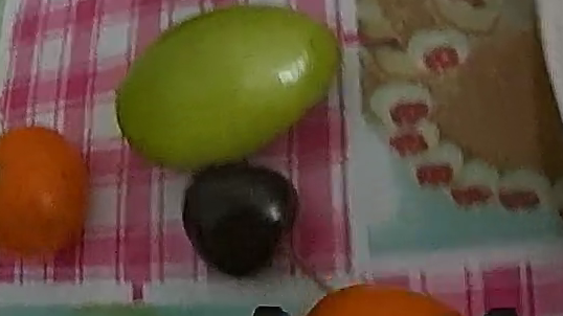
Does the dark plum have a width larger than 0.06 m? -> Nope
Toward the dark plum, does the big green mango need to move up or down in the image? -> Down
